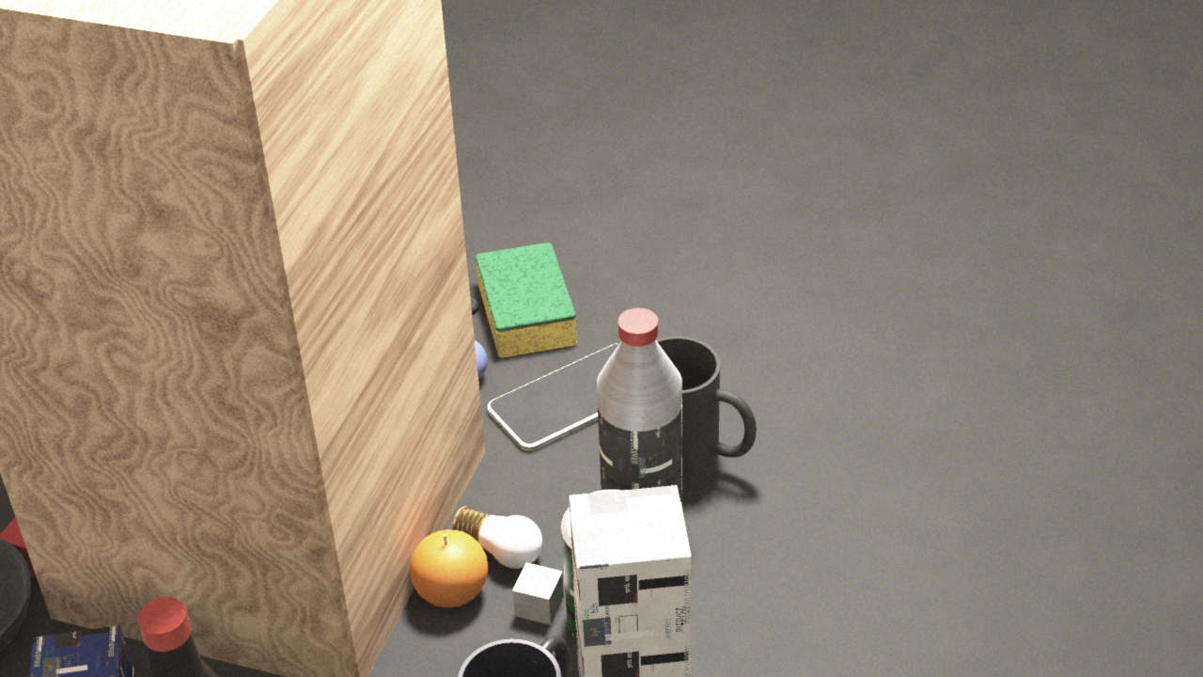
### Need the closer of the sponge at <526, 300> and point <558, 145> to the camera.
The sponge at <526, 300>

### Depth estimate for the bottle at <639, 410>, please.
1.38 metres

### From the camera's point of view, which is nearer: point <99, 559> or point <528, 320>?
Point <99, 559>

### i need the depth for the bulb at <502, 536>
1.43 metres

### Work out which of point <892, 183> and point <26, 604> is closer to the camera.
Point <26, 604>

### Between the sponge at <526, 300> and the phone at <552, 403>, how far is it?
0.12 metres

### Tell me which of point <300, 613> and point <532, 347> sits nearer to the lens.
Point <300, 613>

### Roughly how far is the bottle at <639, 410> from the bulb at <502, 536> in the actual scene?
0.16 metres

